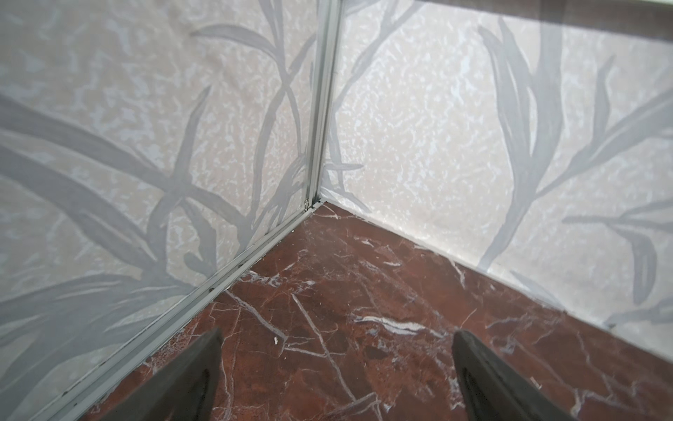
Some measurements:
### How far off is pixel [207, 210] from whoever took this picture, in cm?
Pixel [207, 210] sits about 33.7 cm away.

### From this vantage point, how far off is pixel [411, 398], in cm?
It's 25.6 cm away.

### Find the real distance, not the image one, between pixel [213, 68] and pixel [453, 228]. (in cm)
roughly 45.9 cm

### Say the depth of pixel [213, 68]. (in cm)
Looks like 27.3 cm.

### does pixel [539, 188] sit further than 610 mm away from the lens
no

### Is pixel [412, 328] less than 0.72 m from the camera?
yes

